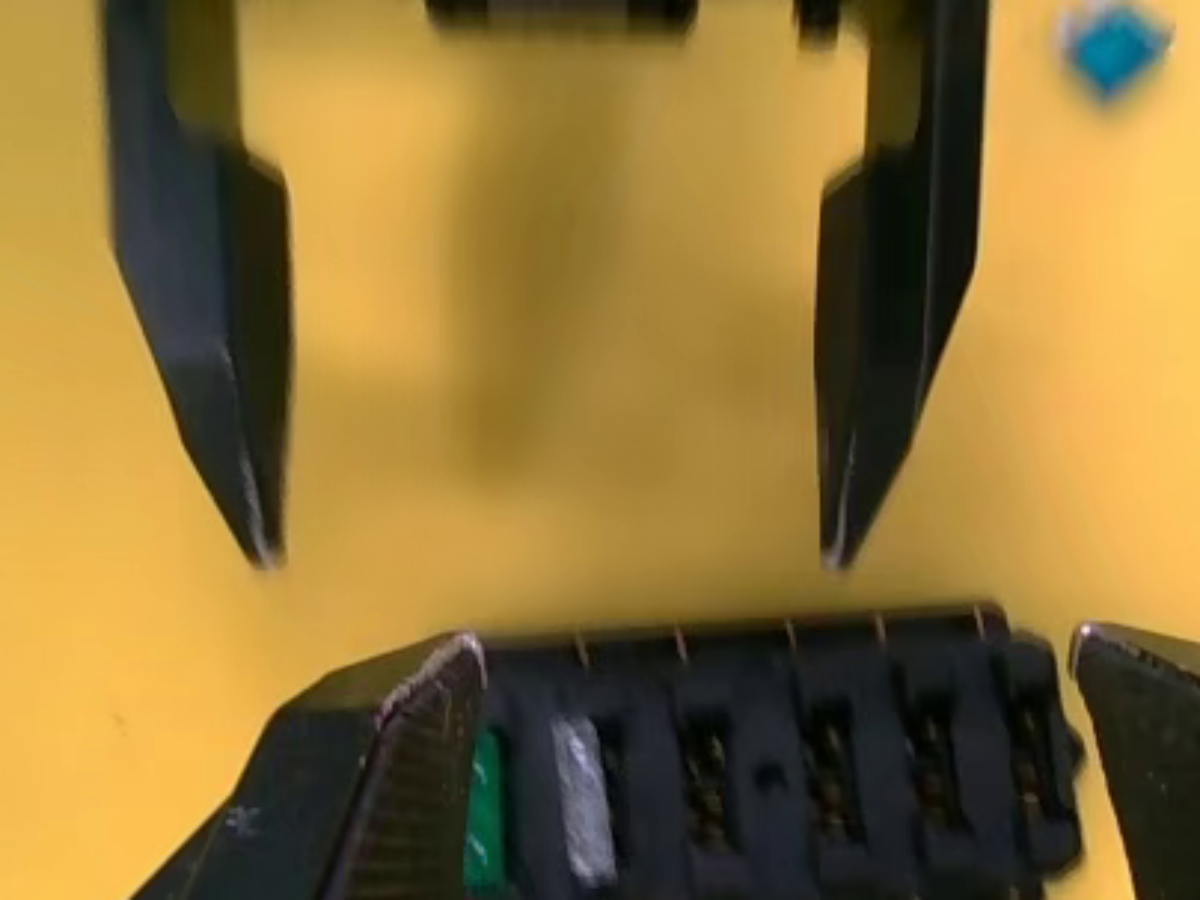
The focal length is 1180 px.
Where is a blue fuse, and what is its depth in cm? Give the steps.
Pixel: (1115, 43)
Opposite edges: (1084, 6), (1142, 73)
Size in pixels = sqrt((1142 - 1084)**2 + (73 - 6)**2) = 89 px
True size ~ 1.7 cm
Depth = focal length * true size / size in pixels = 1180 * 1.7 / 89 = 22.5 cm
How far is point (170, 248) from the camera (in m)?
0.132
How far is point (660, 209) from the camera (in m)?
0.198
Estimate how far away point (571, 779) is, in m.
0.155
